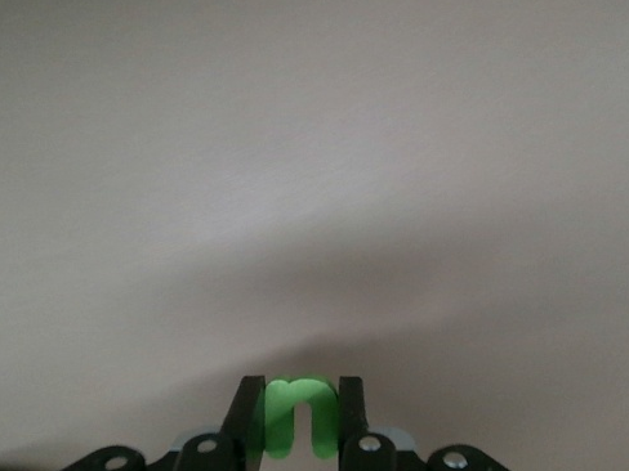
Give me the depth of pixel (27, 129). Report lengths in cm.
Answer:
The camera is 23.4 cm from pixel (27, 129).
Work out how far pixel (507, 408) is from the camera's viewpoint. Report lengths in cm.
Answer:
The camera is 23.3 cm from pixel (507, 408).
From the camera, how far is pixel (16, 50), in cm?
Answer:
I'd estimate 23.3 cm.
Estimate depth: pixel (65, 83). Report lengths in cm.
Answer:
23.3 cm.
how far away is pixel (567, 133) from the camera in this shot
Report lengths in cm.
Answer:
Depth: 22.9 cm.
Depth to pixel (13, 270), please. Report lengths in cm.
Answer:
Looks like 23.6 cm.
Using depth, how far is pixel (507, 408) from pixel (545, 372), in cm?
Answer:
About 2.5 cm apart.
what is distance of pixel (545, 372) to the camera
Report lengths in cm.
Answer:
23.2 cm.
